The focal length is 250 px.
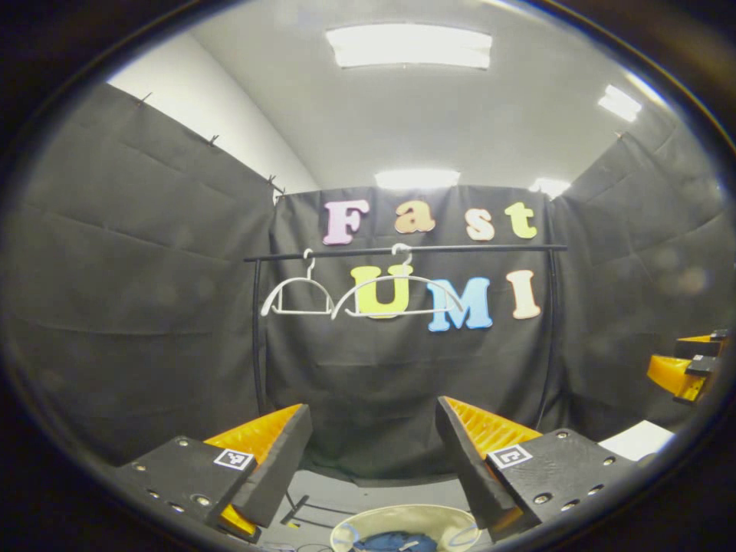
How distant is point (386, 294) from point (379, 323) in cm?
17.8

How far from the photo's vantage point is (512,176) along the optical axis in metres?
2.42

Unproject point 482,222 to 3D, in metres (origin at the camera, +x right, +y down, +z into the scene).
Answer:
(0.646, -0.343, 1.249)

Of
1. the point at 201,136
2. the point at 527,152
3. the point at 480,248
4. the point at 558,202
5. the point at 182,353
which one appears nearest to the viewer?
the point at 480,248

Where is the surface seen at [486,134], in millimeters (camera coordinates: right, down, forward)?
(1217, -1672, 1923)

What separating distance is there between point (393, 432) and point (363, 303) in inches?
31.89

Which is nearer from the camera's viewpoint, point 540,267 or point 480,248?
point 480,248

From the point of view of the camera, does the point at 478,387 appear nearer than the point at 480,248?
No

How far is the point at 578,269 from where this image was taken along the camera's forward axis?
3.218 feet

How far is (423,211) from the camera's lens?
54.50 inches

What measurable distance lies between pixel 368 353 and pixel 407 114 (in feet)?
7.95

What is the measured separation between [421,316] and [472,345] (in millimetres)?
318

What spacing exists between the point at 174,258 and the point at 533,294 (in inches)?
68.02

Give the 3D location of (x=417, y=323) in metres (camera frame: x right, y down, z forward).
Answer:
(0.245, 0.265, 1.176)

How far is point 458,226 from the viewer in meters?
1.29

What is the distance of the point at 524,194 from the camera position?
1.22 metres

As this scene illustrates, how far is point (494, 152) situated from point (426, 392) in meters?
2.71

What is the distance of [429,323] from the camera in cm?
116.5

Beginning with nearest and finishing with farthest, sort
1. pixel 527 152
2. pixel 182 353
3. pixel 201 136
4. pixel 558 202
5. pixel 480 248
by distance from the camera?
pixel 480 248, pixel 182 353, pixel 201 136, pixel 558 202, pixel 527 152

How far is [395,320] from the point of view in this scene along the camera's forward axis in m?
1.19

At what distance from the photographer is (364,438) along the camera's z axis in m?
1.04

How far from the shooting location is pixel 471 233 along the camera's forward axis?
1.25 metres

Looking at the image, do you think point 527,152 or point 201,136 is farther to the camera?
point 527,152
